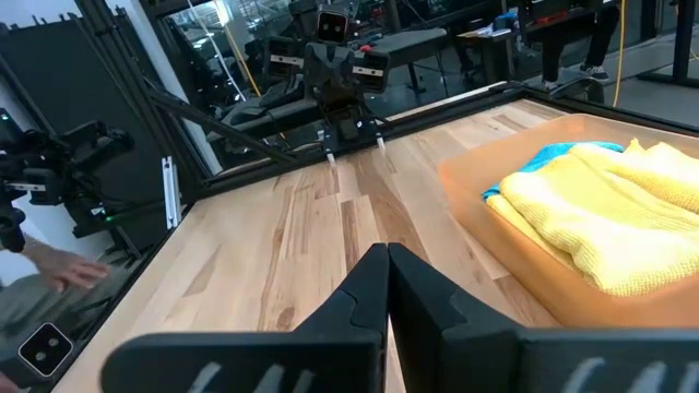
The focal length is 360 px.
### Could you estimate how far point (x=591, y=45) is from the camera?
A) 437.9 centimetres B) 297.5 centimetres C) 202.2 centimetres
C)

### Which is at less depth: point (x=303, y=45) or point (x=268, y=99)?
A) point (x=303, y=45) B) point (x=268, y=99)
A)

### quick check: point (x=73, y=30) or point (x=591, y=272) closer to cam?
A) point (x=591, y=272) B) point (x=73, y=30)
A)

